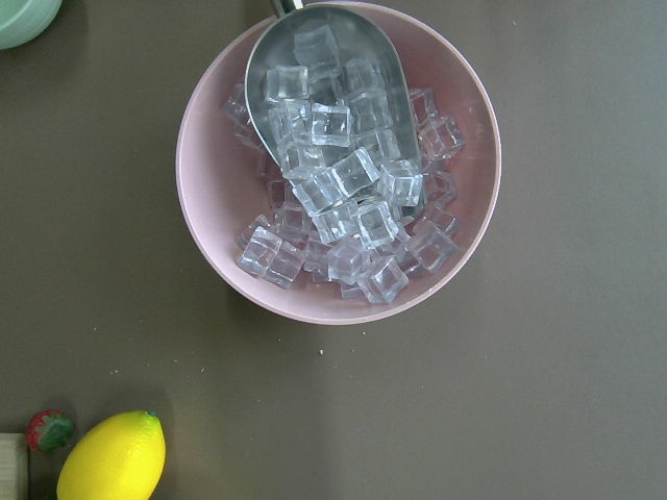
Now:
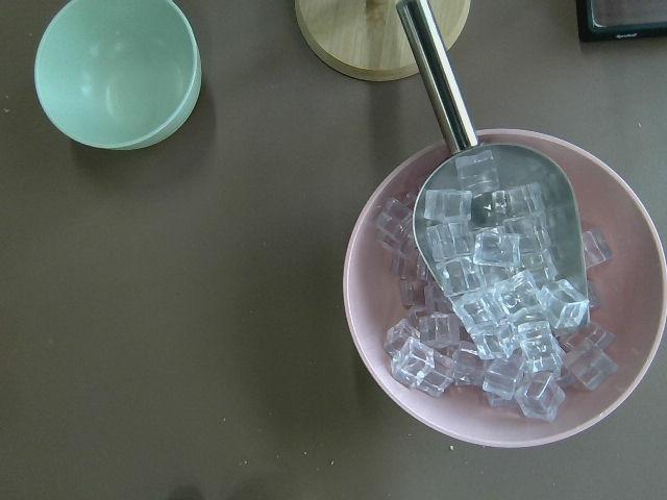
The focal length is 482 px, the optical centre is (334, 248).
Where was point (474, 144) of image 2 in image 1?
[299, 8]
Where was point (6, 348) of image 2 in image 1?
out of view
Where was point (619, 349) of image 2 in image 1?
[463, 232]
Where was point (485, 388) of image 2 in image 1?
[331, 275]
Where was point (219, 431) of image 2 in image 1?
[90, 341]
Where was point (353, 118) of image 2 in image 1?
[226, 19]
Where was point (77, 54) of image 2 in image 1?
out of view
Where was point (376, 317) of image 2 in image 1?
[234, 215]
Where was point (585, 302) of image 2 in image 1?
[419, 177]
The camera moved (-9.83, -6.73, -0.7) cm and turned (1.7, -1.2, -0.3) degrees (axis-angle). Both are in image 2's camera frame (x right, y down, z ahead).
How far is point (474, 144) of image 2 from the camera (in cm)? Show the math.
Same point in image 1: (299, 8)
Lens distortion: small
Without the rotation = (299, 8) rotated by (-1.7, 1.2, 0.3) degrees = (311, 26)
Shift in x = 311 − 474 = -163 px
Pixels from centre = 311 − 334 = -23 px
Depth = (focal length × move right − pixels from centre × move ahead) / shift = (482 × (-9.83) − (-23) × (-0.7)) / (-163) = (-4738.06 − 16.1) / (-163) = -4754.16 / (-163) = 29.2 cm
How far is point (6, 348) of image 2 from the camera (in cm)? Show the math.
Same point in image 1: out of view, so can't triangulate
Depth by eye ≈ 43.2 cm
